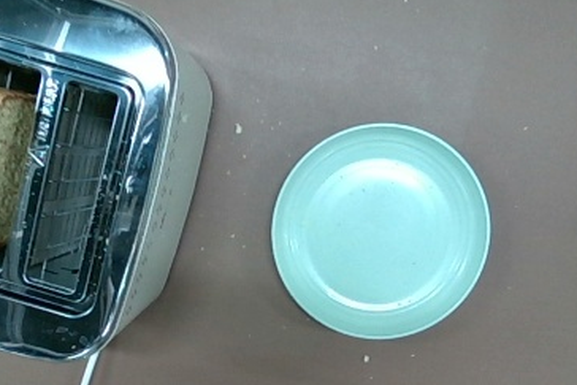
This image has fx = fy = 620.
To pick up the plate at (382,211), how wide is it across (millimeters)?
198 mm
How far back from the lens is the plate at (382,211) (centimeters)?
57.5 cm
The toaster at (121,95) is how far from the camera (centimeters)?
39.3 cm
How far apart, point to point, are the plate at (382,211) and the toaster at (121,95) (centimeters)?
27.6 cm
